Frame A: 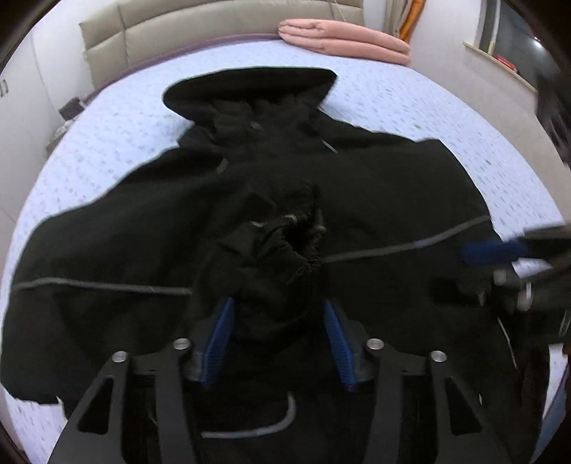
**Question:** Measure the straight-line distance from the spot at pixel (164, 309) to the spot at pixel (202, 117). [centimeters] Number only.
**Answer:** 29.1

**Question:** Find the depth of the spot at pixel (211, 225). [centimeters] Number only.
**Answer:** 19.1

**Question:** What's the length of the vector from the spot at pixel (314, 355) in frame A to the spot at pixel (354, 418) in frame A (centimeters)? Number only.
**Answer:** 6.1

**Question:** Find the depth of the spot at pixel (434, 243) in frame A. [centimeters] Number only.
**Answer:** 19.2

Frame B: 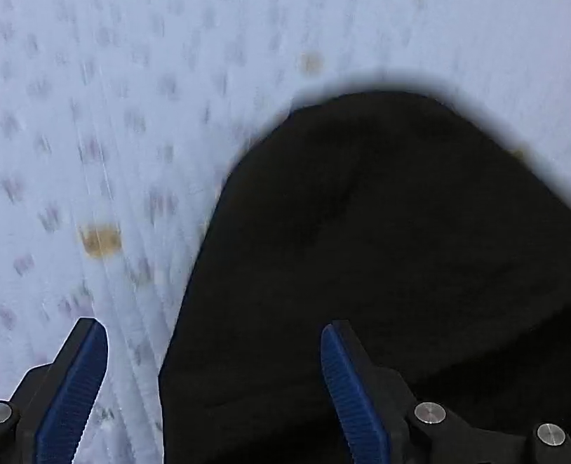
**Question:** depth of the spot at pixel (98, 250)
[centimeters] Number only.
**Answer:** 21.1

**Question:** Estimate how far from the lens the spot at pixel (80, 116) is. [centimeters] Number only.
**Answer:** 24.8

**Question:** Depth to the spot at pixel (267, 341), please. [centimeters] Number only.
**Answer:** 17.5

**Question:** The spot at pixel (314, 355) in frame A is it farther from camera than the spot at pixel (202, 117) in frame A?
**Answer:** No.

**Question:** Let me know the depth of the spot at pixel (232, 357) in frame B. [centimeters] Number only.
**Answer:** 17.1

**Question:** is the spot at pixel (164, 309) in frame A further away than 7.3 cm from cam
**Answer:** Yes.

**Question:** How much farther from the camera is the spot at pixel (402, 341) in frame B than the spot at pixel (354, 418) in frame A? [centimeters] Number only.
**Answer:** 6.2

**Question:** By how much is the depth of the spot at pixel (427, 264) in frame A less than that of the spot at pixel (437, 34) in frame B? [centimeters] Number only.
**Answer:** 23.6

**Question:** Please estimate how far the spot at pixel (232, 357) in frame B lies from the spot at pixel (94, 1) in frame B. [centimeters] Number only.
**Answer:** 31.8

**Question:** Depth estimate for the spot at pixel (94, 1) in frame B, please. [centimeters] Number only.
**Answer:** 30.8

